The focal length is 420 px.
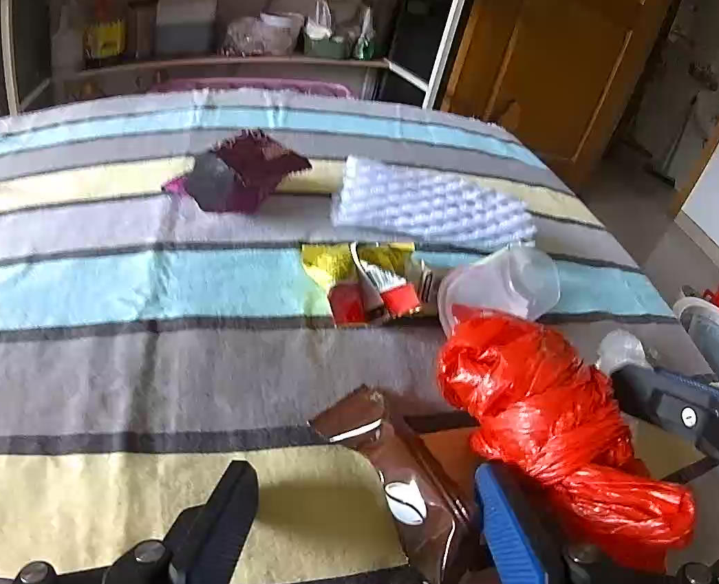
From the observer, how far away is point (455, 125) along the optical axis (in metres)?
0.40

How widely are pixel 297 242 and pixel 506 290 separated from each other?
0.10 m

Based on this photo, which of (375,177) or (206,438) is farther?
(375,177)

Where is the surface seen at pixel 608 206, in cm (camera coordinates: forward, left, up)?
(181.2, -121.7, 46.8)

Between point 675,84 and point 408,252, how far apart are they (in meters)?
3.67

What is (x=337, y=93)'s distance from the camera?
102.9cm

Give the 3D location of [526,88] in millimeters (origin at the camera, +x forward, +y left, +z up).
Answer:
(1169, -520, 668)

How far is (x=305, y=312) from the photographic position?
0.17 meters

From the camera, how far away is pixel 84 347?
139 millimetres

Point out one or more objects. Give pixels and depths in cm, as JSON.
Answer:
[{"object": "red bag", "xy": [543, 422], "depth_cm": 10.6}, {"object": "brown wrapper", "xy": [405, 470], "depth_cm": 11.2}]

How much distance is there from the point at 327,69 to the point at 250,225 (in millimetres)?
1137

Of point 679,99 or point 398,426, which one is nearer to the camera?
point 398,426

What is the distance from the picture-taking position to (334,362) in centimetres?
15.8

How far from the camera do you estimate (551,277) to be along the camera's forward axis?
0.15 metres

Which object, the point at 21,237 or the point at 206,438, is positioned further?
the point at 21,237

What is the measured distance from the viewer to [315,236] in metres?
0.21

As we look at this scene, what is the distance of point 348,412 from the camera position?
13.5 centimetres

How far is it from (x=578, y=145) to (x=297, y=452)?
1.66 meters
